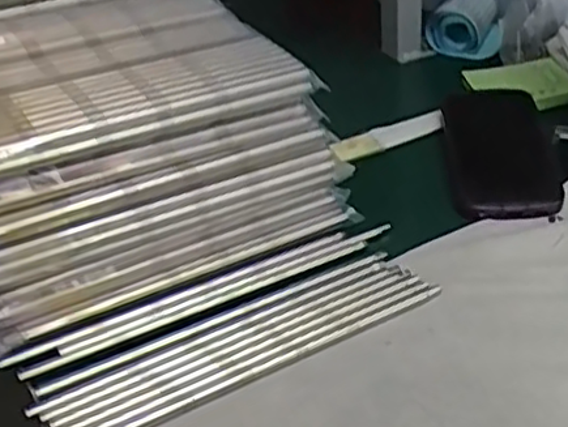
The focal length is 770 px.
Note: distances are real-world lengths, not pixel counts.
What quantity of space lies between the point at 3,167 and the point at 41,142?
0.022 metres

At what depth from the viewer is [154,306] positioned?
1.602 feet

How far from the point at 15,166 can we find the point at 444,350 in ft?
0.827

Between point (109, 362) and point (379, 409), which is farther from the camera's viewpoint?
point (109, 362)

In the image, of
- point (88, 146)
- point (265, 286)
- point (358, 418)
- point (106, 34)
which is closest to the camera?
point (358, 418)

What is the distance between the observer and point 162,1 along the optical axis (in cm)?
60.2

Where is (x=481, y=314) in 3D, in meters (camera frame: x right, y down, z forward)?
(0.123, 0.062, 0.464)

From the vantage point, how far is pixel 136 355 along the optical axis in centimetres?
45.8

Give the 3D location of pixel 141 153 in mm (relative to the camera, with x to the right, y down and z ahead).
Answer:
(-79, -32, 465)

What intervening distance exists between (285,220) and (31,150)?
0.168 meters

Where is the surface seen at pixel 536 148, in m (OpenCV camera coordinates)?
(0.204, -0.054, 0.611)

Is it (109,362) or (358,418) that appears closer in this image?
(358,418)

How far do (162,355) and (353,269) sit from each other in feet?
0.443

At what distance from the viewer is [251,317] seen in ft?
1.560

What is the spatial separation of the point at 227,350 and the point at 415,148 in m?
0.272

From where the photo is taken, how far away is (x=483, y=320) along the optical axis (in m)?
0.458

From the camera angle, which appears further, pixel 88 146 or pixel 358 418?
pixel 88 146

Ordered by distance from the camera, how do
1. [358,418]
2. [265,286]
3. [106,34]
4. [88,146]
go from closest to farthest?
[358,418] → [88,146] → [265,286] → [106,34]

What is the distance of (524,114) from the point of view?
664 millimetres

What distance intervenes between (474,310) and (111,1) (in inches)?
13.14

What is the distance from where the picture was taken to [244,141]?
0.492m

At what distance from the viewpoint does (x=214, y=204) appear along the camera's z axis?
497 mm

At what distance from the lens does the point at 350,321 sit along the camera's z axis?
1.532 ft
